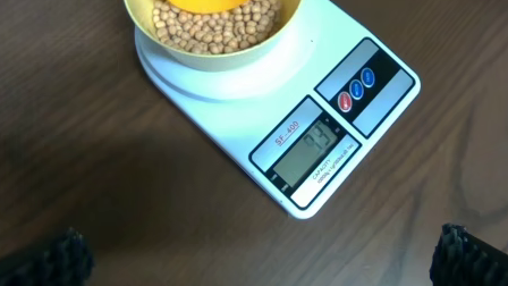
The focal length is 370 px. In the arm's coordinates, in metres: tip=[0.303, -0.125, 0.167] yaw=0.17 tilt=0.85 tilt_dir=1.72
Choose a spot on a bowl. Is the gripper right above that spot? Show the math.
Bowl: at (220, 31)
Spot straight below the gripper: (255, 265)
Offset right in the picture ≈ -0.027 m
Offset up in the picture ≈ 0.154 m
Picture right, in the arm's axes = (cos(yaw), sin(yaw)) = (cos(0.17), sin(0.17)) = (0.986, 0.169)
Picture up, in the arm's axes = (-sin(yaw), cos(yaw)) = (-0.169, 0.986)
Move = offset right * picture right + offset up * picture up = -0.027 * (0.986, 0.169) + 0.154 * (-0.169, 0.986) = (-0.053, 0.147) m
Goal = tip + move = (0.303, -0.125) + (-0.053, 0.147) = (0.250, 0.022) m
Length of the move = sqrt((-0.053)^2 + 0.147^2) = 0.156 m
Lined up (within 0.02 m)? 0.156 >= 0.02, so no
